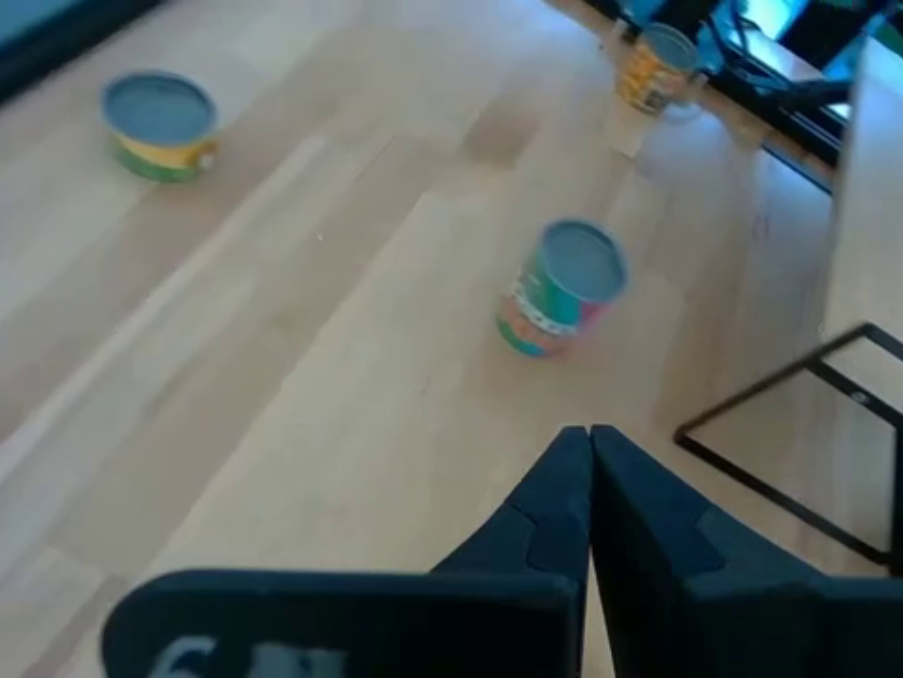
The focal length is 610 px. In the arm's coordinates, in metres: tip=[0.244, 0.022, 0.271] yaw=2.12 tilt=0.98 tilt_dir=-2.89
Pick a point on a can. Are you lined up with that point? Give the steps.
Can: at (572, 279)
Going straight down, the gripper lands at: (338, 639)
Offset right in the picture ≈ 0.098 m
Offset up in the picture ≈ 0.205 m
Picture right, in the arm's axes = (cos(yaw), sin(yaw)) = (cos(2.12), sin(2.12)) = (-0.522, 0.853)
Picture up, in the arm's axes = (-sin(yaw), cos(yaw)) = (-0.853, -0.522)
Move = offset right × picture right + offset up × picture up = 0.098 × (-0.522, 0.853) + 0.205 × (-0.853, -0.522) = (-0.226, -0.023) m
Target = tip + move = (0.244, 0.022) + (-0.226, -0.023) = (0.018, -0.001) m
Distance to move = √((-0.226)² + (-0.023)²) = 0.227 m
Lined up (within 0.02 m)? 0.227 ≥ 0.02, so no
